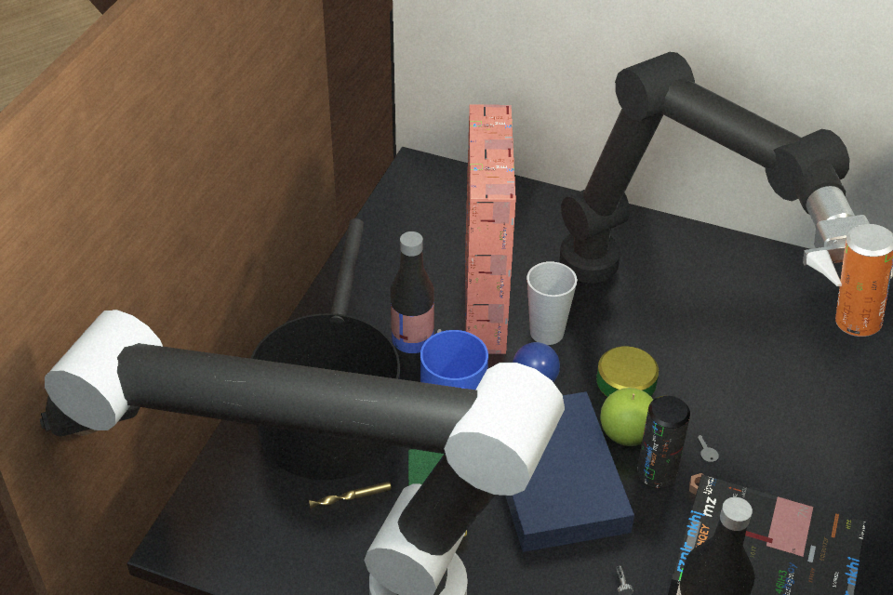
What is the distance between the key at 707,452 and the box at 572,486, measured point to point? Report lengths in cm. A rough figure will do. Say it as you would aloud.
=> twenty-one centimetres
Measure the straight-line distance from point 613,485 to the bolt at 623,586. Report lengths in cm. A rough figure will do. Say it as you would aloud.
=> fourteen centimetres
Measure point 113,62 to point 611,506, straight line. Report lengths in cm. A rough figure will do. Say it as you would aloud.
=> eighty-two centimetres
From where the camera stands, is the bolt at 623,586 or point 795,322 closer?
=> the bolt at 623,586
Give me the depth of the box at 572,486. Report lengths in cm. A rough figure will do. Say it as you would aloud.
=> one hundred sixty-six centimetres
